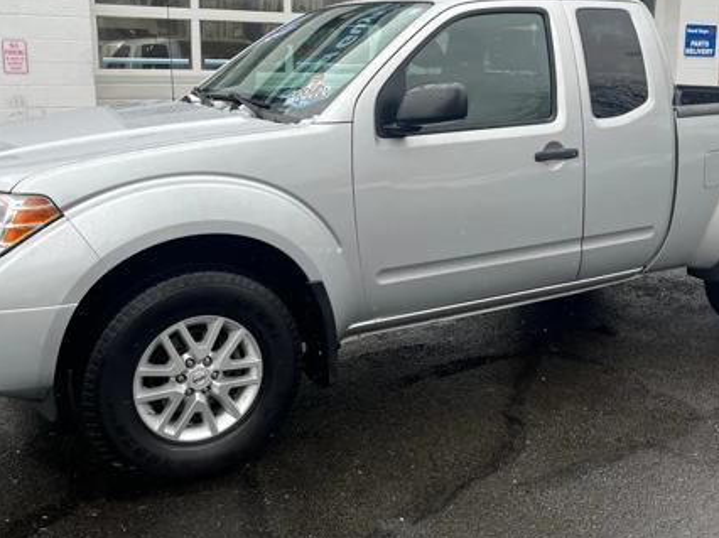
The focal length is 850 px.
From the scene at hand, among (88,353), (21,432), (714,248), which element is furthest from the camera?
(714,248)

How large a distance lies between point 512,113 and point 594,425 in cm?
149

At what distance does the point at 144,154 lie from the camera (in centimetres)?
316

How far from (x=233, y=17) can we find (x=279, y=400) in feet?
23.7

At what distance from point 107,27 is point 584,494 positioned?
308 inches

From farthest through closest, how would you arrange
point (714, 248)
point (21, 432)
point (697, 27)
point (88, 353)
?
1. point (697, 27)
2. point (714, 248)
3. point (21, 432)
4. point (88, 353)

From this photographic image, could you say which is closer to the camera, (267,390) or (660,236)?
(267,390)

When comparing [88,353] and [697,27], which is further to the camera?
[697,27]

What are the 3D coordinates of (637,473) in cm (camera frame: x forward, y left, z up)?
(347, -113, -83)

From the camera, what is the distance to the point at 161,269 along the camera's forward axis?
3.27 m

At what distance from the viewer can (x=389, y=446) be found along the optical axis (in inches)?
147

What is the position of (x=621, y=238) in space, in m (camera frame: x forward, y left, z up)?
(4.30, -1.34, 0.16)

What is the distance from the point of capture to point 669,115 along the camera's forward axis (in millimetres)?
4330

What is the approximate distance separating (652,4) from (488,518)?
11.4 meters

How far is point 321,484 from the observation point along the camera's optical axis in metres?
3.41

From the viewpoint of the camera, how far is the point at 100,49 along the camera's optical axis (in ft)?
30.4

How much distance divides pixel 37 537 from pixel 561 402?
238cm

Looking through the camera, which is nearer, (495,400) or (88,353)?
(88,353)

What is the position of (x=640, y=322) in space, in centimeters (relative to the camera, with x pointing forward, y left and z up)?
(535, -178, -34)

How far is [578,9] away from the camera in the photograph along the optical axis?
416 cm

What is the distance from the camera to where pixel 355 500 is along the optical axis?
3.29 metres

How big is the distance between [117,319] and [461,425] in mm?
1635

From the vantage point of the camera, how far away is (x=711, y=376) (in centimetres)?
447
